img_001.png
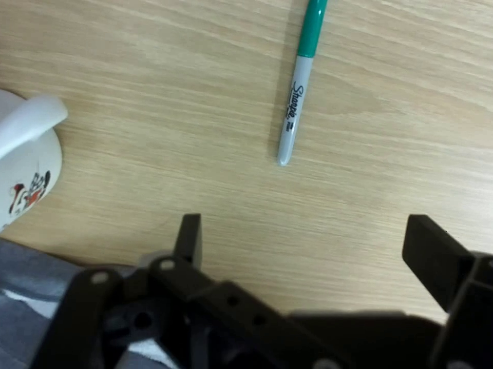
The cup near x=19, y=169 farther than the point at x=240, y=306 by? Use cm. by 14.8 centimetres
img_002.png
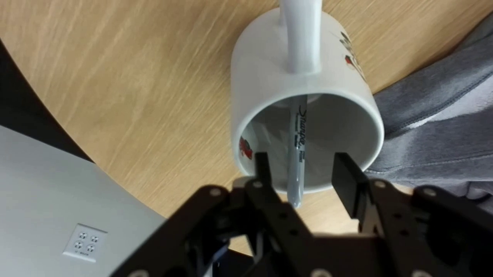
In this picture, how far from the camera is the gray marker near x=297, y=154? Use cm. 18.9 centimetres, roughly.
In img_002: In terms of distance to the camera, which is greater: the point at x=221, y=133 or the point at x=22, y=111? My answer is the point at x=22, y=111.
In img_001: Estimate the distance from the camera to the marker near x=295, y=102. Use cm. That's 28.8 centimetres.
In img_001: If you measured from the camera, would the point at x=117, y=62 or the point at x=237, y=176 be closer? Pretty sure it's the point at x=117, y=62.
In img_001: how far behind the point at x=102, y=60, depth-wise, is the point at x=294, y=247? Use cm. Roughly 7.4 centimetres farther from the camera.
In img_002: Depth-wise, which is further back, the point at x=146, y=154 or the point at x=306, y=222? The point at x=306, y=222 is farther.
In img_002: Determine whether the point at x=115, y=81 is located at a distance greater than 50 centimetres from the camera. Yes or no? no
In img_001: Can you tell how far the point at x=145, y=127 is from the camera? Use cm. Depth: 29.6 centimetres.
